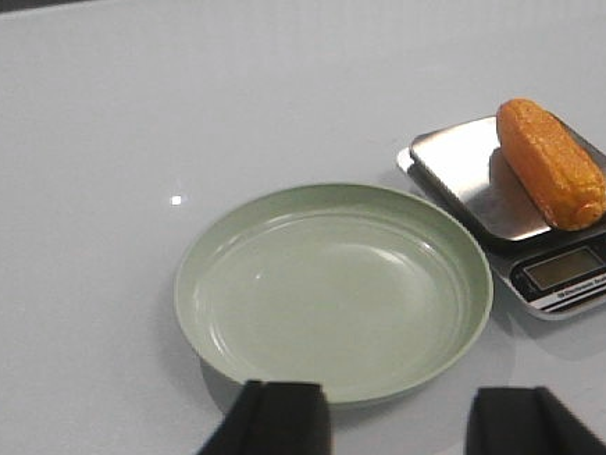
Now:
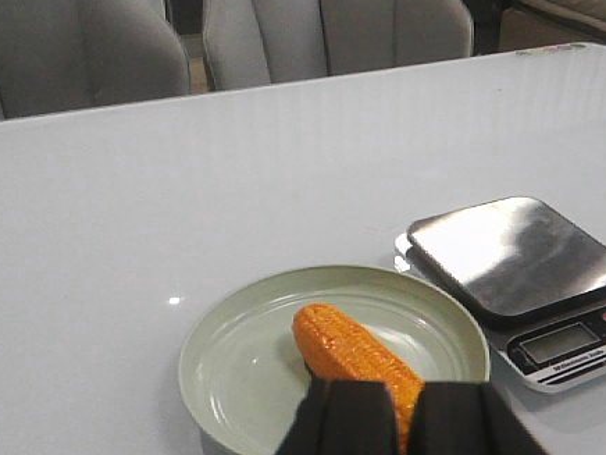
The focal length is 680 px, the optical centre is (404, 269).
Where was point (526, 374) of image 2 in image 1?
[529, 302]
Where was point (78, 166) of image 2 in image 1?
[63, 68]
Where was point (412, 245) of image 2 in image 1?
[414, 162]
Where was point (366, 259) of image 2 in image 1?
[366, 176]
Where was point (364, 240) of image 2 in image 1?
[365, 153]
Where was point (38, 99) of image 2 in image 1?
out of view
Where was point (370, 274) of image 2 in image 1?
[370, 193]
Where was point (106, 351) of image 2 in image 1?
[101, 271]
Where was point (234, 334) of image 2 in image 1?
[231, 256]
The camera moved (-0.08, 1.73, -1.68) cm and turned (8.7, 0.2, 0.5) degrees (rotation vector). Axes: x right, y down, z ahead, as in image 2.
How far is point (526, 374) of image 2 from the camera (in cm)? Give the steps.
In image 1: (529, 302)
Lens distortion: small
With the camera's turn undone = (529, 302) rotated by (-8.7, -0.2, -0.5) degrees = (530, 406)
Shift in y = 406 - 374 = 32 px
Pixels from centre = 406 - 269 = 137 px
Depth = (focal length · move down - pixels from centre · move ahead) / shift = (680 · 1.73 - 137 · (-1.68)) / 32 = (1176.4 - (-230.16)) / 32 = 1406.56 / 32 = 44.0 cm
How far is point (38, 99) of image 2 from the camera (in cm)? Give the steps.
In image 1: out of view, so can't triangulate
Depth ≈ 103.3 cm
